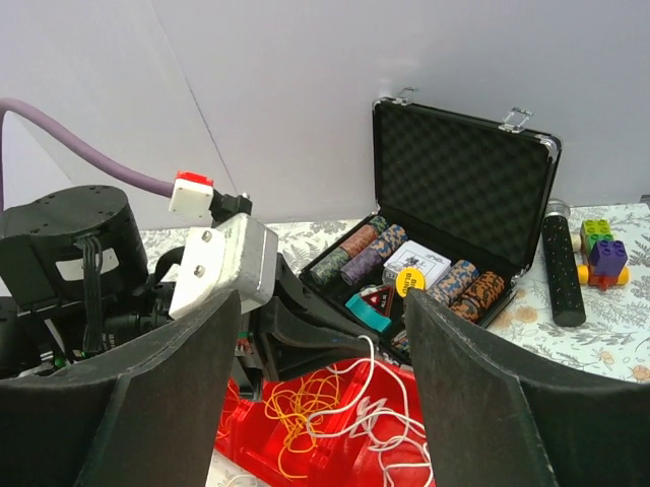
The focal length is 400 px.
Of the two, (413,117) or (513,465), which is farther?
(413,117)

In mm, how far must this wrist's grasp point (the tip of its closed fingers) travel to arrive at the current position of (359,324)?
456

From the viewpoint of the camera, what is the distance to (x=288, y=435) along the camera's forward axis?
51.5 cm

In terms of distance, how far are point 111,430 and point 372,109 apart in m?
0.652

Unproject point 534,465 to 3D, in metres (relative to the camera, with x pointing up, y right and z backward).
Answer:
(-0.034, 0.033, -0.062)

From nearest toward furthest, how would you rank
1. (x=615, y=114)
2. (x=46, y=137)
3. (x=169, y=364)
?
(x=169, y=364) → (x=615, y=114) → (x=46, y=137)

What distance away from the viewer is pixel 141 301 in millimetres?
251

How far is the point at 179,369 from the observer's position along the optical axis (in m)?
0.089

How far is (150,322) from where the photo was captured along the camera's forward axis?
247 millimetres

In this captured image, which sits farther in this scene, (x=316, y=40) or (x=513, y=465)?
(x=316, y=40)

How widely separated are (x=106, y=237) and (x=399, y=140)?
52.6cm

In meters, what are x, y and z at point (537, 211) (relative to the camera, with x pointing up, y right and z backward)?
(0.047, 0.275, -0.513)

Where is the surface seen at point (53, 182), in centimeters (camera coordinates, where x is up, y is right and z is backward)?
(14.9, -61.6, -89.3)

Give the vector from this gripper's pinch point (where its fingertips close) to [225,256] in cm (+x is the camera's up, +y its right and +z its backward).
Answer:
(1.5, -4.4, -3.3)

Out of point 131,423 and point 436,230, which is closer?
point 131,423

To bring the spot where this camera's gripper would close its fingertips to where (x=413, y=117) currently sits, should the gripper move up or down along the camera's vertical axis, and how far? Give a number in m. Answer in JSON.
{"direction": "up", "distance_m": 0.218}

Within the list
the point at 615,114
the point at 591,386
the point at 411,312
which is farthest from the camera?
the point at 615,114

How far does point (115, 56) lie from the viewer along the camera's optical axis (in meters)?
0.689

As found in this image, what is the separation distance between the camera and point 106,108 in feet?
2.530

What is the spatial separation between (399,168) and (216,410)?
61.3 cm

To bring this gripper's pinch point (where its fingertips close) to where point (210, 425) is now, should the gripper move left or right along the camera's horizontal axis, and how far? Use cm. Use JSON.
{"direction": "left", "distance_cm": 3.1}

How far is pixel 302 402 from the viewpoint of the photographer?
53.6 cm

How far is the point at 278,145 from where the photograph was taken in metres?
0.754

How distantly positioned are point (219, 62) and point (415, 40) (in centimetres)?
31.9

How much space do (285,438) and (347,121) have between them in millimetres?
507

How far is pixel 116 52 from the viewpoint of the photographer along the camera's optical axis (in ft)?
2.244

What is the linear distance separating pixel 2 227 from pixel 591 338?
623 millimetres
